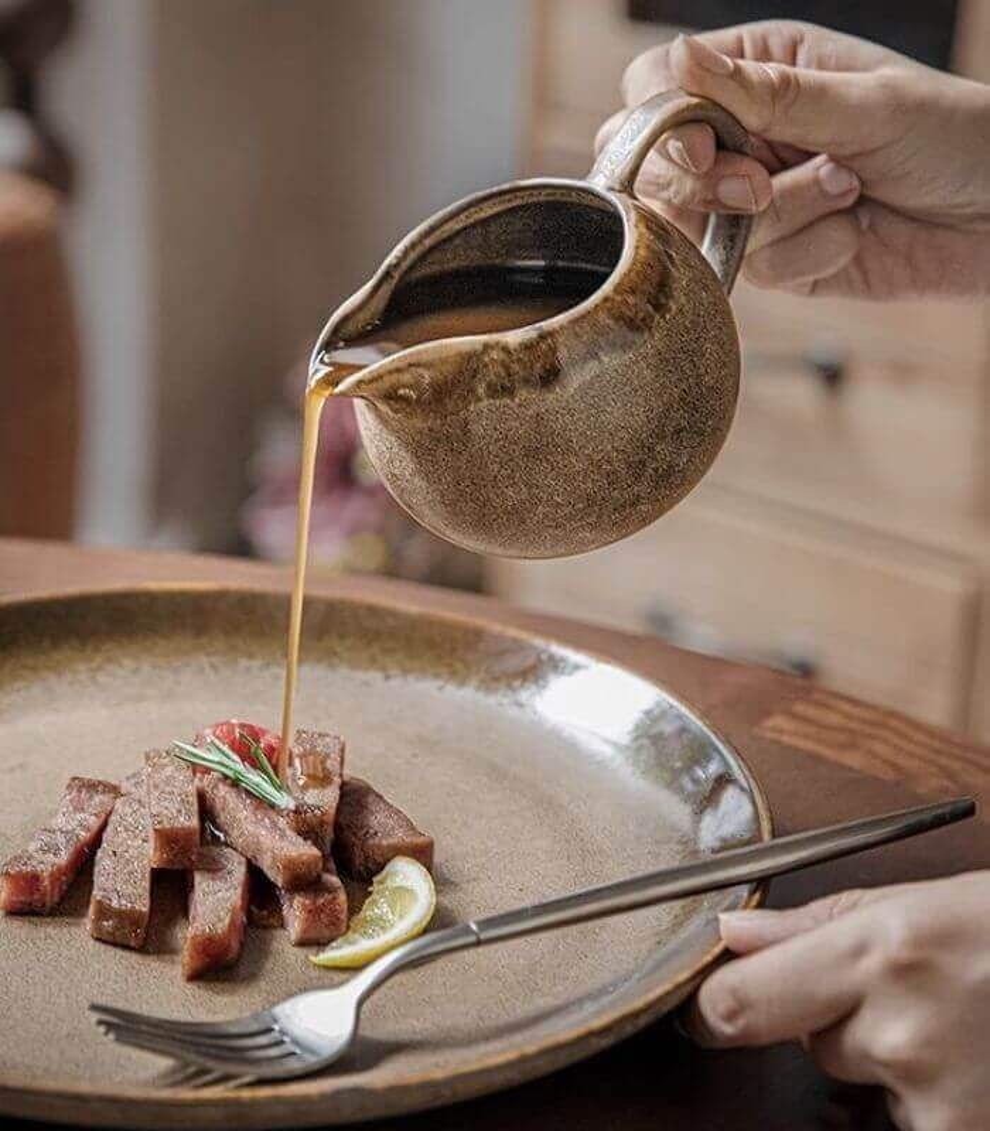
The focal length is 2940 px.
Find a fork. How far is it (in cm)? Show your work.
Location: (337, 1010)
Edge pixels: (103, 1031), (966, 798)
Size in pixels = sqrt((966 - 103)^2 + (1031 - 798)^2) = 894 px
Real size: about 19.7 cm
Distance from the camera = focal length * real size / size in pixels = 2940 * 19.7 / 894 = 64.8 cm
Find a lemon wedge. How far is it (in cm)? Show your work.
Location: (385, 916)
Edge pixels: (334, 967), (427, 872)
Size in pixels = sqrt((427 - 334)^2 + (967 - 872)^2) = 133 px
Real size: about 3.2 cm
Distance from the camera = focal length * real size / size in pixels = 2940 * 3.2 / 133 = 70.7 cm
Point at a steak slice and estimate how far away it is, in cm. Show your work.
Location: (123, 875)
Edge pixels: (118, 945), (132, 793)
Size in pixels = sqrt((132 - 118)^2 + (945 - 793)^2) = 153 px
Real size: about 3.6 cm
Distance from the camera = focal length * real size / size in pixels = 2940 * 3.6 / 153 = 69.2 cm
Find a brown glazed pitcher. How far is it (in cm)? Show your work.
Location: (557, 376)
Edge pixels: (426, 525), (740, 126)
Size in pixels = sqrt((740 - 426)^2 + (525 - 126)^2) = 508 px
Real size: about 12.1 cm
Distance from the camera = focal length * real size / size in pixels = 2940 * 12.1 / 508 = 70.0 cm
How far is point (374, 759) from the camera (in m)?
0.80
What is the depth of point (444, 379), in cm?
67.5
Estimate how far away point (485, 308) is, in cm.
73.7
